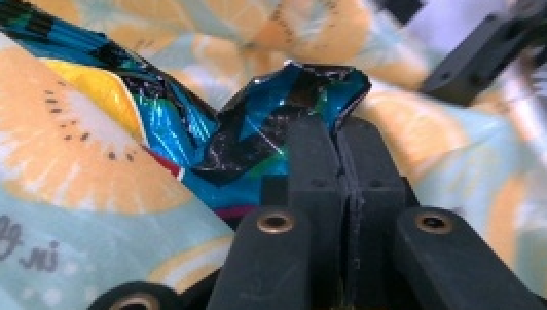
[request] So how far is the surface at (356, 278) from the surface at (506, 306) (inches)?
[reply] Approximately 1.3 in.
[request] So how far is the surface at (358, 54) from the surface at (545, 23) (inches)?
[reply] Approximately 2.7 in.
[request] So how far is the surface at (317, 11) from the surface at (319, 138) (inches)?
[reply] Approximately 3.8 in.
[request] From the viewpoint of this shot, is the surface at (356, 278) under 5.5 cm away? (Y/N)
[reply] N.
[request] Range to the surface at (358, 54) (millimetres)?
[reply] The camera is 185 mm from the surface at (358, 54).
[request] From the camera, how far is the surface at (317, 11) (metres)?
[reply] I'd estimate 0.180 m.
